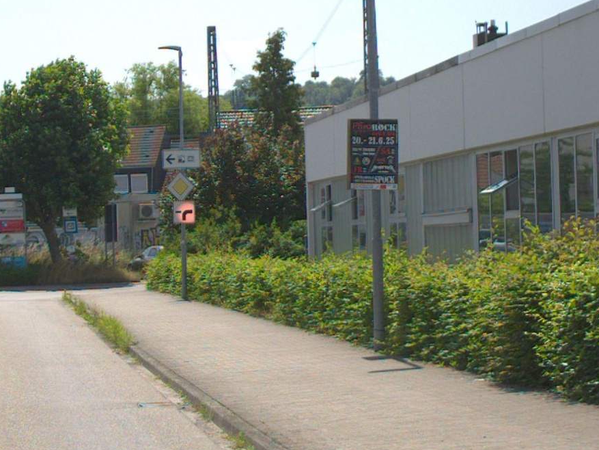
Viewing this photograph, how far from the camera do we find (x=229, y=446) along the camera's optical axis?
59.4 ft

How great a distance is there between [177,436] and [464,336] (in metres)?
7.11

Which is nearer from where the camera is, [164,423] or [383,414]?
[383,414]

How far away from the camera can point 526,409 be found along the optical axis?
18.7m

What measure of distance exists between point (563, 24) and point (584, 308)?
1365 centimetres

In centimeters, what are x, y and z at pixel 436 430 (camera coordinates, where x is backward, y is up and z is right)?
(-1721, -150, 100)

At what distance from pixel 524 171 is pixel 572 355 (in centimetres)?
1560

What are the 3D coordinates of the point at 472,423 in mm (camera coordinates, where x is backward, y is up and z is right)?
(-17665, -1483, 1299)

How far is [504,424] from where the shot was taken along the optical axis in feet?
57.5

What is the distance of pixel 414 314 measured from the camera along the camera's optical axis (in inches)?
1143

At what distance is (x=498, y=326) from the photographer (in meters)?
23.5

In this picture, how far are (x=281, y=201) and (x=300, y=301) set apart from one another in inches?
1309

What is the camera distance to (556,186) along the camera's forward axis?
33.6m

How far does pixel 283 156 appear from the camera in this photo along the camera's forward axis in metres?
74.9

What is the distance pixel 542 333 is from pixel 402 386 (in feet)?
6.21

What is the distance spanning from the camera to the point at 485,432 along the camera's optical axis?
666 inches

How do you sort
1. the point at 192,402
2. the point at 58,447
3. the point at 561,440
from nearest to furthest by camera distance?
1. the point at 561,440
2. the point at 58,447
3. the point at 192,402

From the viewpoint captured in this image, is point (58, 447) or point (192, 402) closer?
point (58, 447)

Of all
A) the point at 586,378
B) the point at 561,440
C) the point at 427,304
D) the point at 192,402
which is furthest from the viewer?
the point at 427,304

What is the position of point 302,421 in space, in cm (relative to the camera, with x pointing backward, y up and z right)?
(-1889, -158, 3)

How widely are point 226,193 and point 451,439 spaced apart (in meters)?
58.3

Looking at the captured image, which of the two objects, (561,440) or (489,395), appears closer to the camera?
(561,440)

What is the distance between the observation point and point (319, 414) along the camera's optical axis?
763 inches
